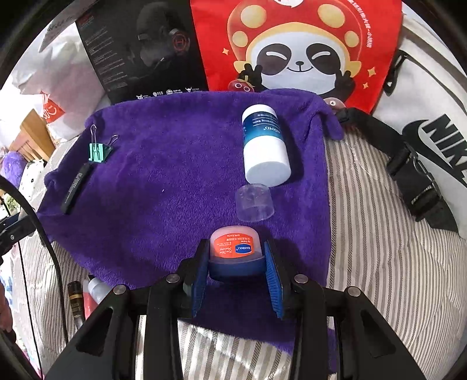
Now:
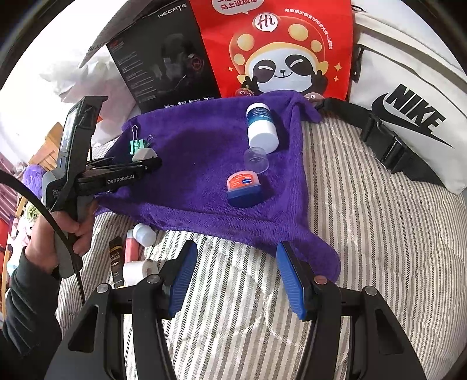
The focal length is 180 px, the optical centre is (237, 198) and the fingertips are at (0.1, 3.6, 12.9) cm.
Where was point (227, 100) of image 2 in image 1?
[217, 95]
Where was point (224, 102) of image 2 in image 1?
[213, 97]
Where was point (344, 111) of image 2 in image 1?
[370, 130]
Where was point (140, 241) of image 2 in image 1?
[96, 300]
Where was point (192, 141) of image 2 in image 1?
[165, 150]
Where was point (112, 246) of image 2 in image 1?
[71, 293]
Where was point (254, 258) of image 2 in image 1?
[245, 346]
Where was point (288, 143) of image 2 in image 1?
[302, 170]
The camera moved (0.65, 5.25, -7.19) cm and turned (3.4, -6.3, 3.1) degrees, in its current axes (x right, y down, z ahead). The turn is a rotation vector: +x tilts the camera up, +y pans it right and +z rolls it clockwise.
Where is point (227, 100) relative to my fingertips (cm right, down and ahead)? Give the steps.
In image 1: (217, 95)
Lens distortion: too large to triangulate
Depth ≈ 25.7 cm
Right of the camera ≈ -1.5 cm
Down from the camera ≈ -15.6 cm
From the fingertips = (right, down, depth) − fingertips = (-1.5, -15.6, 25.7) − (0.1, 3.6, 12.9) = (-1.6, -19.2, 12.8) cm
If I closed now, would that point be between the fingertips? no
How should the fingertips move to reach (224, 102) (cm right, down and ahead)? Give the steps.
In image 1: (213, 97)
Lens distortion: too large to triangulate
Depth ≈ 26.0 cm
Right of the camera ≈ -2.0 cm
Down from the camera ≈ -15.5 cm
From the fingertips = (right, down, depth) − fingertips = (-2.0, -15.5, 26.0) − (0.1, 3.6, 12.9) = (-2.1, -19.1, 13.1) cm
If I closed now, would that point be between the fingertips? no
